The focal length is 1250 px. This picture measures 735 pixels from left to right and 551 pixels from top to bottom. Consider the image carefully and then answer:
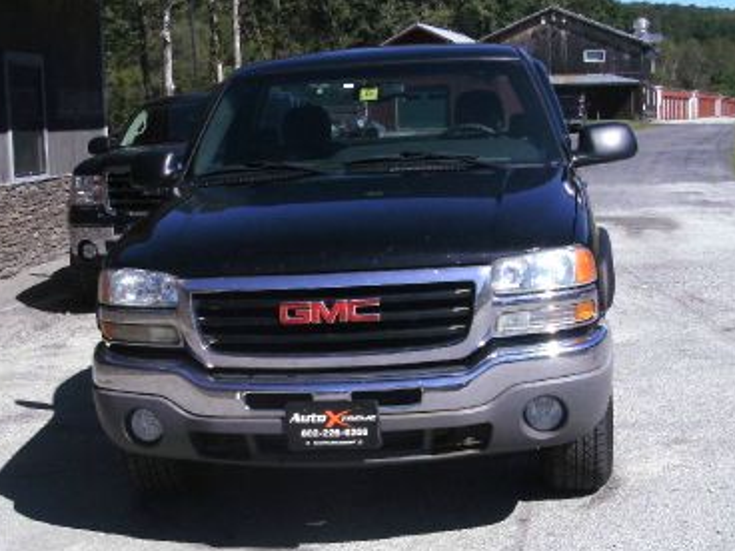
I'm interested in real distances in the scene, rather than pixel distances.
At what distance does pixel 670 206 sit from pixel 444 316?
15.7m

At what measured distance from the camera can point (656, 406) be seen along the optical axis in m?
7.03

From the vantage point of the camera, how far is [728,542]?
16.1 feet

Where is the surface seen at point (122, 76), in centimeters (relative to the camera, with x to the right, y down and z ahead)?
(-945, -767, 4838)

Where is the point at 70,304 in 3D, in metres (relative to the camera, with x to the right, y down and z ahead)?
(-2.79, 0.27, 11.70)

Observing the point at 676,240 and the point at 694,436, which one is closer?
the point at 694,436

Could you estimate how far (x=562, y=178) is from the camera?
18.0 ft

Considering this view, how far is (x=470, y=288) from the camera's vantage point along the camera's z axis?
458 centimetres

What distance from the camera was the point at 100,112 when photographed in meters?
17.4

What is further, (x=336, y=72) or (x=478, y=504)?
(x=336, y=72)

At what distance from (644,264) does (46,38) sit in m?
7.55

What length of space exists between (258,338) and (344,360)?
336 mm

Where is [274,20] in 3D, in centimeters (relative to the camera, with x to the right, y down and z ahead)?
(-475, -1297, 6425)

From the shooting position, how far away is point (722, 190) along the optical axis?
22.4m

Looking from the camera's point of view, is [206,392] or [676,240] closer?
[206,392]

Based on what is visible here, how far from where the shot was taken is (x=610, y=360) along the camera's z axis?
489cm

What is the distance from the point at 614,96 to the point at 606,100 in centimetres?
56

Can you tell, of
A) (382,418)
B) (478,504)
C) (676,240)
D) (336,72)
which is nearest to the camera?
(382,418)

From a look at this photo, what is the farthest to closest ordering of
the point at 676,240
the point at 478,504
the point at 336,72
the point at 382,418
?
the point at 676,240 → the point at 336,72 → the point at 478,504 → the point at 382,418

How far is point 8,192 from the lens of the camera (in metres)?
13.7

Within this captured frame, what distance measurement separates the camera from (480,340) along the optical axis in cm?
459

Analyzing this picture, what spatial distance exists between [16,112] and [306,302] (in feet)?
34.7

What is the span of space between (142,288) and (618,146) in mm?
2584
